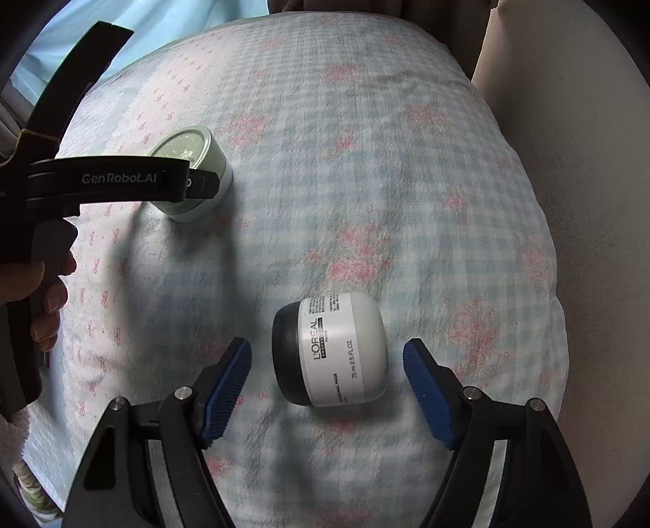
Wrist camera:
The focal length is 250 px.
| more remote of the spot at pixel (326,435) and the spot at pixel (447,384) | The spot at pixel (326,435). |
| range to the spot at pixel (121,367) | 144 millimetres. |
| est. distance the spot at pixel (326,435) to the spot at pixel (121,367) | 171 millimetres. |
| the spot at pixel (369,144) range from camera | 171 millimetres. |
| more distant of the spot at pixel (460,252) / the spot at pixel (250,101) | The spot at pixel (250,101). |
| camera range to the spot at pixel (256,122) | 184 millimetres. |
| the spot at pixel (369,144) to the spot at pixel (460,252) straight line | 105 millimetres. |
